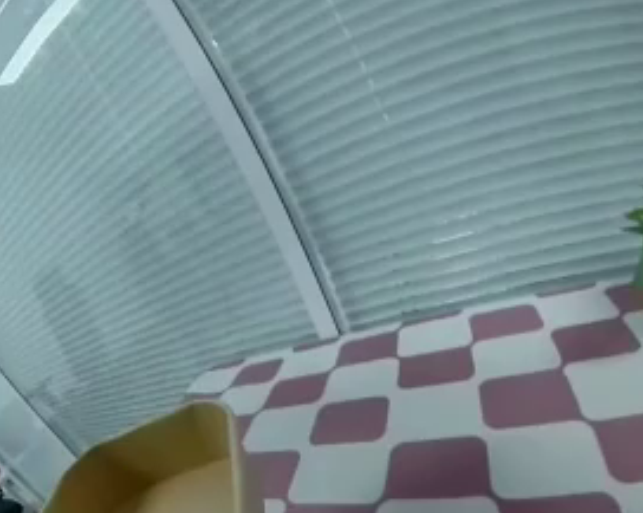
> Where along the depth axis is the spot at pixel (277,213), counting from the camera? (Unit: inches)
19.5 in
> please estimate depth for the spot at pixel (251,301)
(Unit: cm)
58.2 cm
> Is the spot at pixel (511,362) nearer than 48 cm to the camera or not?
yes
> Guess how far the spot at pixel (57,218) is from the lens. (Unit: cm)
59.3 cm
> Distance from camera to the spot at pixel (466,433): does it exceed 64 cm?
no
